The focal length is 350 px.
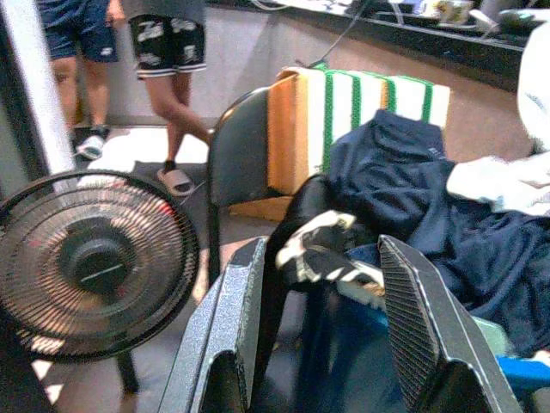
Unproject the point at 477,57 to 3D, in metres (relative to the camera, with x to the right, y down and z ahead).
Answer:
(0.349, -0.262, 0.619)

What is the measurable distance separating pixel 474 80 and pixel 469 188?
409 mm

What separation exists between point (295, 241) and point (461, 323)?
0.654ft

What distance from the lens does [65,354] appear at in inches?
23.08

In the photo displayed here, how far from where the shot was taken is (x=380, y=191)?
1.171 feet

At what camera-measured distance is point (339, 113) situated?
45.0 cm

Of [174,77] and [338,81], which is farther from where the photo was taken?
[174,77]

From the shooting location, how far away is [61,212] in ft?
1.716

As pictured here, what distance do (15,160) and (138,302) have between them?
0.635m

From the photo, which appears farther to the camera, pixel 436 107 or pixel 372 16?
pixel 372 16

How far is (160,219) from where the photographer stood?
1.988 feet

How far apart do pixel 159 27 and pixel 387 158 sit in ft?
3.494

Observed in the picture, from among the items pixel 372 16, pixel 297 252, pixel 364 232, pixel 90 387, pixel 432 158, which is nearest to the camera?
pixel 297 252

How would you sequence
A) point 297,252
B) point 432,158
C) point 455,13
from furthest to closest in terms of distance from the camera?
point 455,13, point 432,158, point 297,252

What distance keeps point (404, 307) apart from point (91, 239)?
576 millimetres

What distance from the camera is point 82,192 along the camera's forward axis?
528mm

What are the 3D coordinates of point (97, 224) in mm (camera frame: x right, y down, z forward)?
(-289, 30, 555)

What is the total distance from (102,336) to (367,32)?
984mm

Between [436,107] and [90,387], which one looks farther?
[90,387]

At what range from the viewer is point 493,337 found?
252 mm

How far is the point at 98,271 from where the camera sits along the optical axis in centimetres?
56.9

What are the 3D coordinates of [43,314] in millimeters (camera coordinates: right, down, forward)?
(-378, 174, 557)

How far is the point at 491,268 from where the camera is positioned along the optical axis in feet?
1.032
